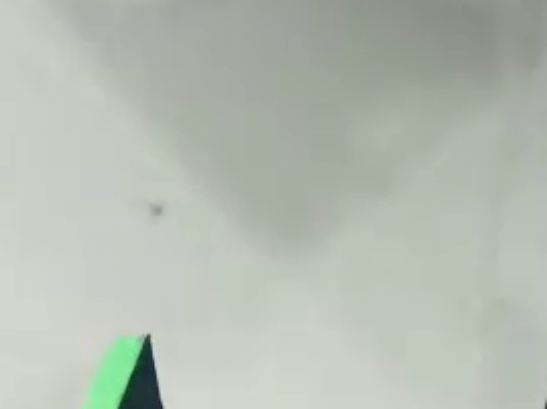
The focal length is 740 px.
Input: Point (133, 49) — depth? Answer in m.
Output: roughly 0.336 meters
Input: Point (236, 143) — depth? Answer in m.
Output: roughly 0.324 meters
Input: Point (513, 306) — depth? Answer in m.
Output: roughly 0.300 meters
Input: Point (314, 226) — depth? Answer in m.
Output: roughly 0.316 meters
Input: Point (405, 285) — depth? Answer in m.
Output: roughly 0.308 meters
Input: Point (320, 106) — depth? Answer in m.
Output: roughly 0.320 meters
